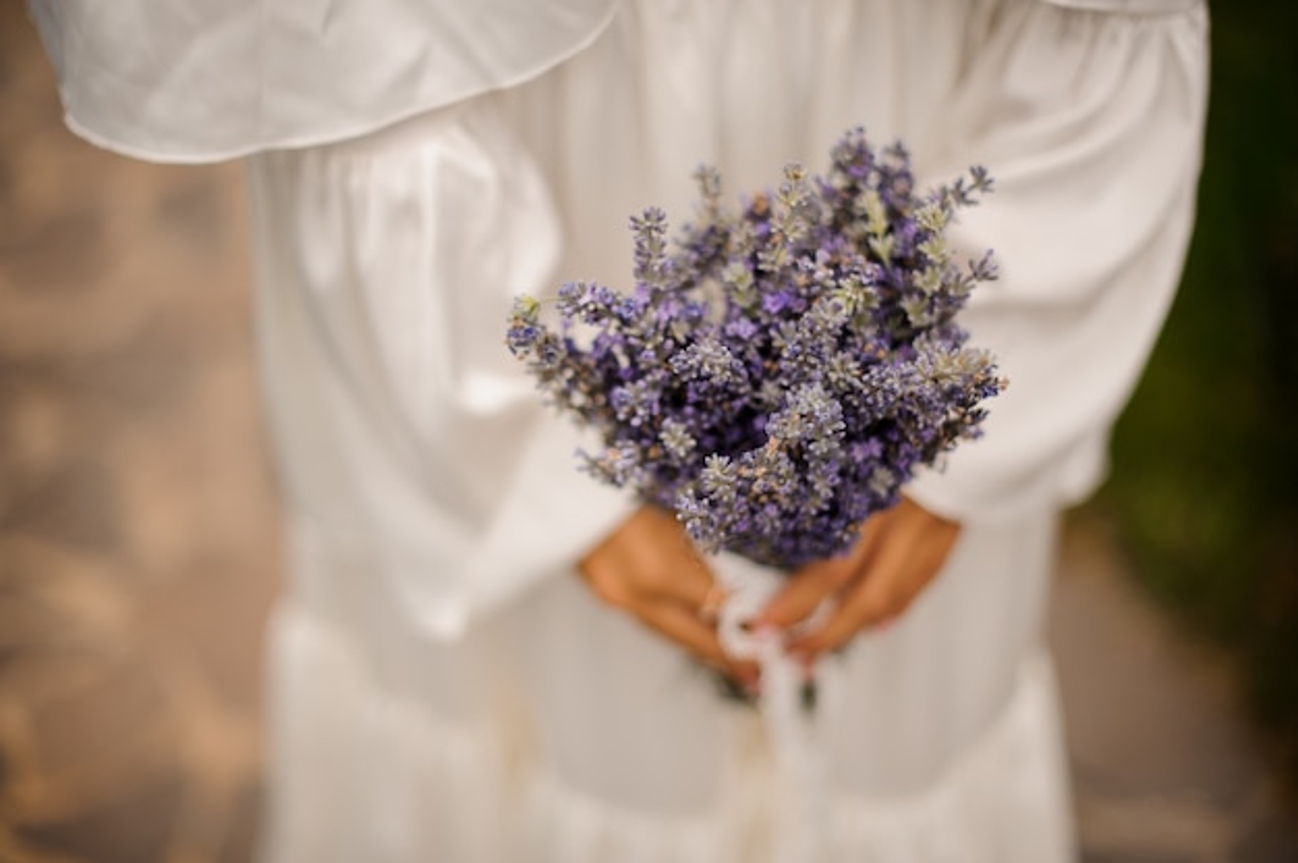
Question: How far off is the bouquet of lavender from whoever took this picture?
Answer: 90.7 centimetres.

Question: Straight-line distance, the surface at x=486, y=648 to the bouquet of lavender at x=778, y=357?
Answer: 43.6 centimetres.

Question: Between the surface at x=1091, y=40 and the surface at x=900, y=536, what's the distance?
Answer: 26.5 centimetres.

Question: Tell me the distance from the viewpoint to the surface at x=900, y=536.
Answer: 108.6 centimetres.

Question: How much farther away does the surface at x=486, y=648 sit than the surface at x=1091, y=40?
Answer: 23.2 centimetres.

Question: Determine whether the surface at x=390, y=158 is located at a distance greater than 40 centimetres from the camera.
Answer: Yes.

